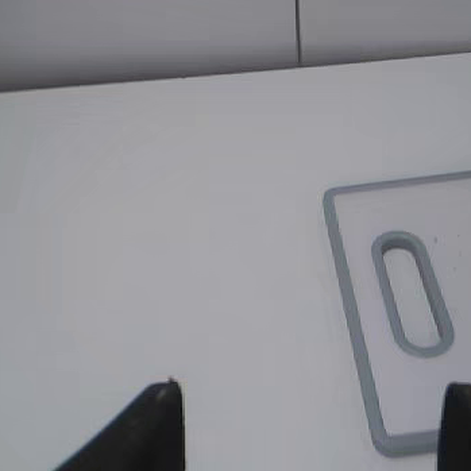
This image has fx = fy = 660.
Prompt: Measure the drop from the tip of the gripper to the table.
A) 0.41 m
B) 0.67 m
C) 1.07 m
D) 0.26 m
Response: D

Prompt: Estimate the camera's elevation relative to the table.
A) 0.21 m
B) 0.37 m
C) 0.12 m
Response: B

